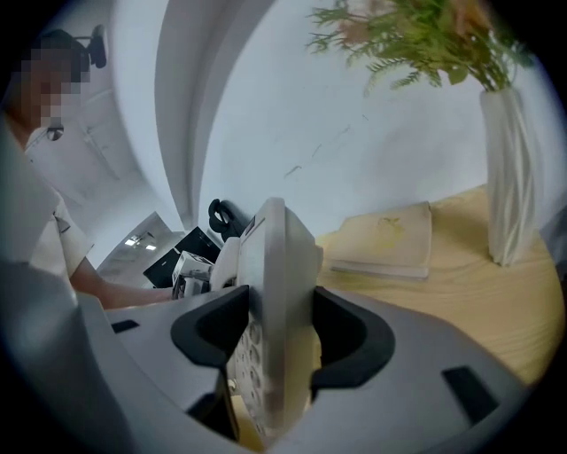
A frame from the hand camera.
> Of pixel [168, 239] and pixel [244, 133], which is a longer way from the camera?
pixel [168, 239]
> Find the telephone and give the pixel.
[270, 319]
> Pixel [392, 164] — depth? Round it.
about 23 centimeters
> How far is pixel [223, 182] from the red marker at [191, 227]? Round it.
not found
